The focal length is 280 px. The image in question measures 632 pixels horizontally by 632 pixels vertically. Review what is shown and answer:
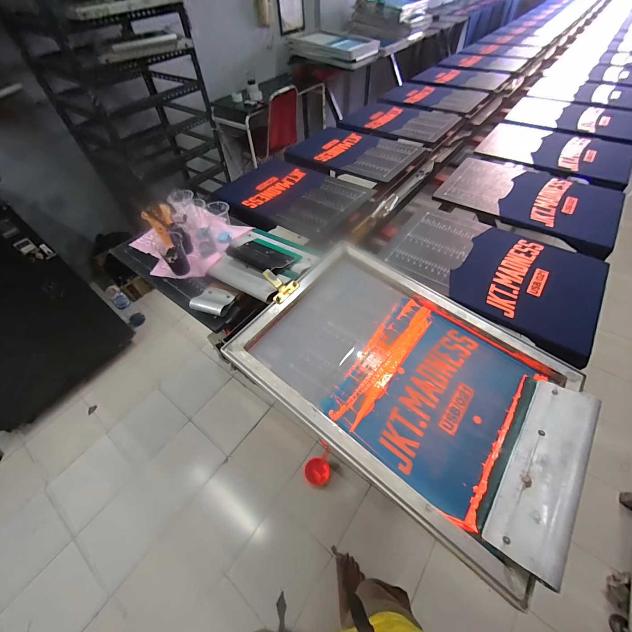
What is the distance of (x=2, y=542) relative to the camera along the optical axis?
111.8 cm

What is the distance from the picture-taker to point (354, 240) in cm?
94.6

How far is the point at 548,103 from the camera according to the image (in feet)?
5.010

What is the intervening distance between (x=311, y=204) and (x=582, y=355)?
94.3 cm

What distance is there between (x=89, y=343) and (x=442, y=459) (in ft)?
5.945

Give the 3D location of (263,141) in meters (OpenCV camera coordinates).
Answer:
(-0.388, -1.289, 2.062)

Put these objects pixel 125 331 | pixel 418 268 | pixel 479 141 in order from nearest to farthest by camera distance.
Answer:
pixel 418 268 < pixel 479 141 < pixel 125 331

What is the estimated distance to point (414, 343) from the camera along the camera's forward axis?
2.169 feet

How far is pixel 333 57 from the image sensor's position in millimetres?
2033

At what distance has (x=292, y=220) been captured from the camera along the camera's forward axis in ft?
3.435

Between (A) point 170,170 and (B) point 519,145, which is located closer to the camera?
(B) point 519,145

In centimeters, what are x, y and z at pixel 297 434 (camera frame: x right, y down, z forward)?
(-8.6, 56.2, 132.3)

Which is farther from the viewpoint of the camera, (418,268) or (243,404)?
(243,404)

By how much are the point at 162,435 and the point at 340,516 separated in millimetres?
911

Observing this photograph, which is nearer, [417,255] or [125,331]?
[417,255]

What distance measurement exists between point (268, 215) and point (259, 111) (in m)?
1.336

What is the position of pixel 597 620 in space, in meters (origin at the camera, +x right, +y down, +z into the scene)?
(0.903, 0.975, 0.892)

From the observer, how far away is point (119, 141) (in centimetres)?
133.7

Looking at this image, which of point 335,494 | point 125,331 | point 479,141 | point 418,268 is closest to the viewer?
point 418,268

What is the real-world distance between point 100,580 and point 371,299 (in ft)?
4.759

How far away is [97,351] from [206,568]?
1221 millimetres

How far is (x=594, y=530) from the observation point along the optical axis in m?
1.102

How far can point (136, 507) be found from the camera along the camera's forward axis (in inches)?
46.90
